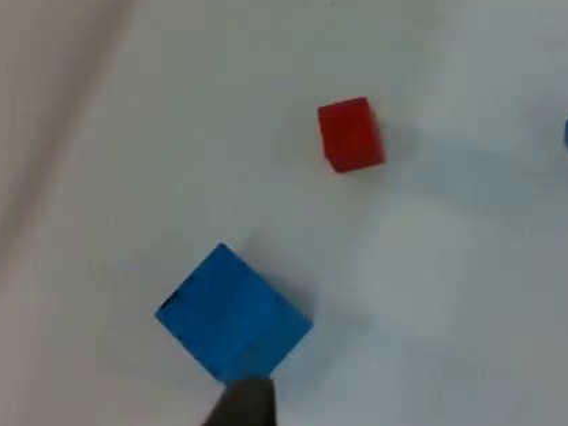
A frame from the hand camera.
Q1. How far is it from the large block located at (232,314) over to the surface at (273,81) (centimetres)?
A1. 16.2 centimetres.

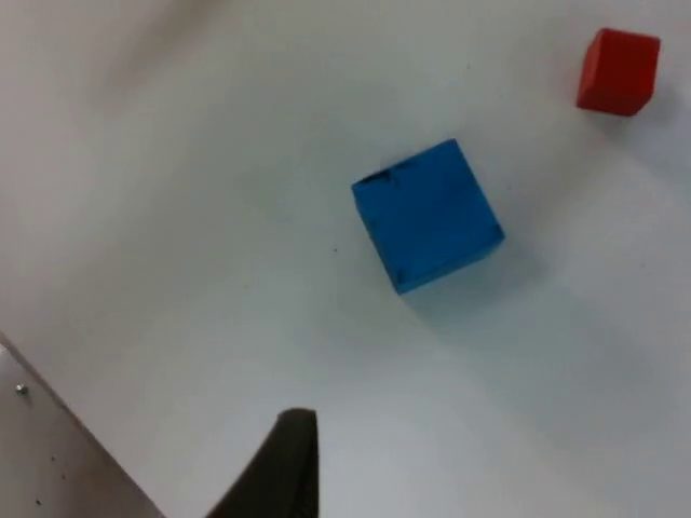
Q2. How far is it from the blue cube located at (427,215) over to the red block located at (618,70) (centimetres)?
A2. 11.5 centimetres.

